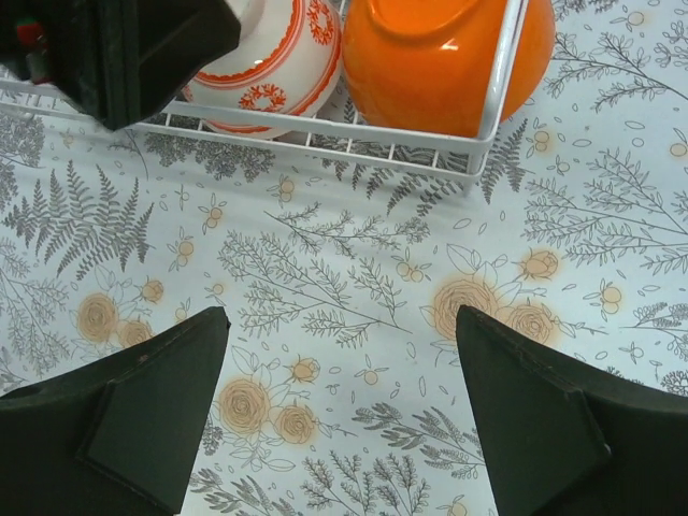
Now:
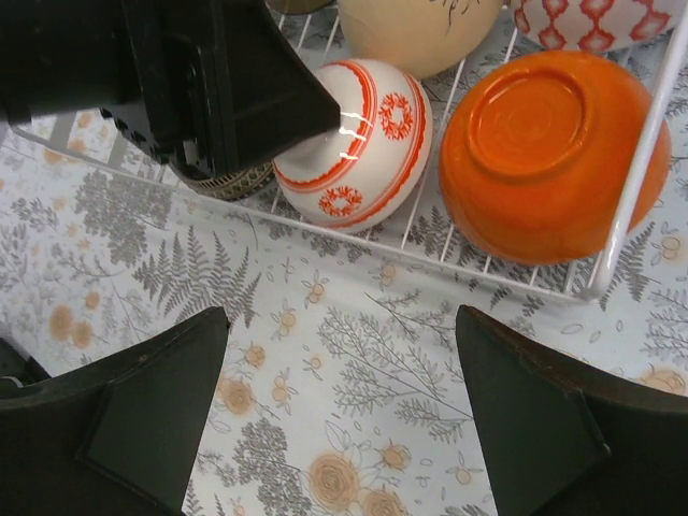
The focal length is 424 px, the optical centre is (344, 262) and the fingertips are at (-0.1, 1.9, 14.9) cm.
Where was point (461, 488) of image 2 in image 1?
[369, 388]
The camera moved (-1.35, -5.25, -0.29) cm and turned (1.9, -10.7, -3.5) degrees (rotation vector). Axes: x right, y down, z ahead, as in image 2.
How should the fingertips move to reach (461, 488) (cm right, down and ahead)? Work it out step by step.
Same point in image 1: (369, 388)
Lens distortion: small
With the camera's turn undone = (369, 388) rotated by (-1.9, 10.7, 3.5) degrees = (442, 411)
Shift in y = 411 - 488 = -77 px
Pixels from centre = 411 - 262 = 149 px
Depth = (focal length * move down - pixels from centre * move ahead) / shift = (424 * (-5.25) - 149 * (-0.29)) / (-77) = (-2226 - (-43.21)) / (-77) = -2182.79 / (-77) = 28.3 cm
Right of the camera ~ 8.0 cm
Down from the camera ~ 15.2 cm
From the fingertips = (right, down, depth) - fingertips = (8.0, 15.2, 28.3) - (-0.1, 1.9, 14.9) = (8.1, 13.3, 13.4) cm
Would the fingertips close on that exact spot? no
